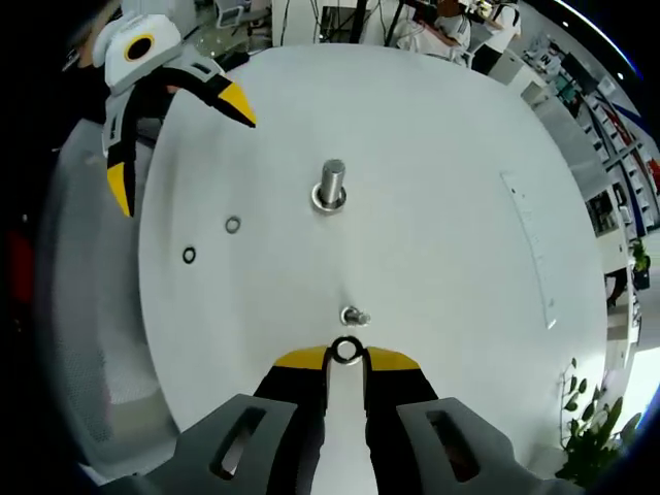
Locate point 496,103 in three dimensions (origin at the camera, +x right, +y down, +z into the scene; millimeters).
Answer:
(451, -421, 386)

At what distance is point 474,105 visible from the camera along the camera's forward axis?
34.9 centimetres

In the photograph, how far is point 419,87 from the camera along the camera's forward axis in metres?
0.328

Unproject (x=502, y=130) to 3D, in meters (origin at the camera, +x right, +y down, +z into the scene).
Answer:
(0.386, -0.285, 0.343)

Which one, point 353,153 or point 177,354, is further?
point 353,153

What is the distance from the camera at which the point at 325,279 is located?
8.33 inches

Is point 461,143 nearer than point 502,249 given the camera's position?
No

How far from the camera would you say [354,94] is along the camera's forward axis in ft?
0.955

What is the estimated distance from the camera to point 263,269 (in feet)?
0.678

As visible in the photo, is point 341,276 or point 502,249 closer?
point 341,276

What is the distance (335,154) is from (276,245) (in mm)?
134

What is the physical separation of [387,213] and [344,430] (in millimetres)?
243

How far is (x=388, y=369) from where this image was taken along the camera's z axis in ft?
0.267

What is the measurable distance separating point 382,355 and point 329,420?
0.488ft

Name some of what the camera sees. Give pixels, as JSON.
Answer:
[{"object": "small upright bolt", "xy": [354, 314]}, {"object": "small washer", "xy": [348, 350]}]

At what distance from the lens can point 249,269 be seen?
205 mm

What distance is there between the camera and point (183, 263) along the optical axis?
19.6 centimetres

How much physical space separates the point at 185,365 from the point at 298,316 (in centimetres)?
14.3
